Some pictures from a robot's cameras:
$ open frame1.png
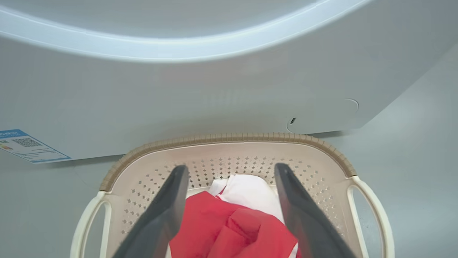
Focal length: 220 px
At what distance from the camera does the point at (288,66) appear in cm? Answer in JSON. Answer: {"answer_cm": 23.8}
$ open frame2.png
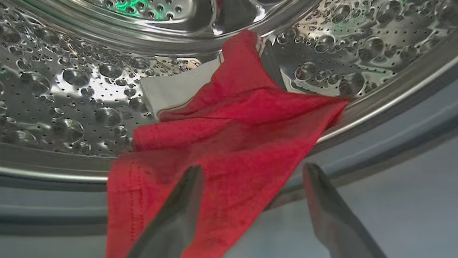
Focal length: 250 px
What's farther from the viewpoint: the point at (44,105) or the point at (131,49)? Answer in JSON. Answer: {"answer": "point at (131,49)"}
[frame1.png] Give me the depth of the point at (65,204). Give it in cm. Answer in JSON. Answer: {"answer_cm": 34.2}
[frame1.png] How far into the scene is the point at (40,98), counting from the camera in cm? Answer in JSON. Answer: {"answer_cm": 22.4}
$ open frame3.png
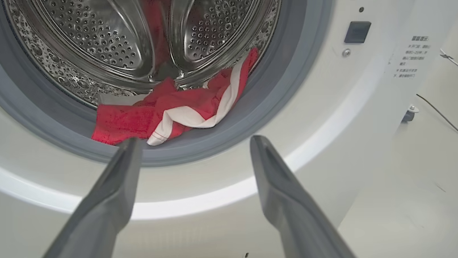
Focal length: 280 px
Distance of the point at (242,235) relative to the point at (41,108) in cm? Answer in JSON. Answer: {"answer_cm": 33.9}
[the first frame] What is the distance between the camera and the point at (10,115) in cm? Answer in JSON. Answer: {"answer_cm": 23.8}
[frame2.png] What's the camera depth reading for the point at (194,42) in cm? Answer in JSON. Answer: {"answer_cm": 36.5}
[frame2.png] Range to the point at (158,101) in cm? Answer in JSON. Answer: {"answer_cm": 29.9}
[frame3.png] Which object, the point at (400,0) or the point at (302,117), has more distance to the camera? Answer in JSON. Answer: {"answer": "point at (302,117)"}
